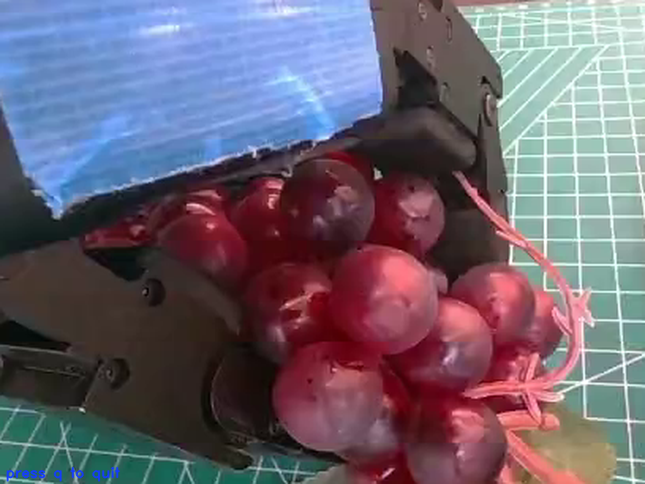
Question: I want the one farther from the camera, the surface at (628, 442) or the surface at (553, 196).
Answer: The surface at (553, 196) is further.

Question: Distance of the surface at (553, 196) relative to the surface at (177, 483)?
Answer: They're about 13.8 cm apart.

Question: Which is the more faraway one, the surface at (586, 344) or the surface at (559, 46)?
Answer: The surface at (559, 46) is more distant.

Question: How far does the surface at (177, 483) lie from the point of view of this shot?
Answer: Around 14.9 cm.

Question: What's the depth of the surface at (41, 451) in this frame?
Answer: 16.6 cm or so.

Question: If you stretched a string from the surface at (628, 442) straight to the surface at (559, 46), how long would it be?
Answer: Estimated: 18.2 cm.

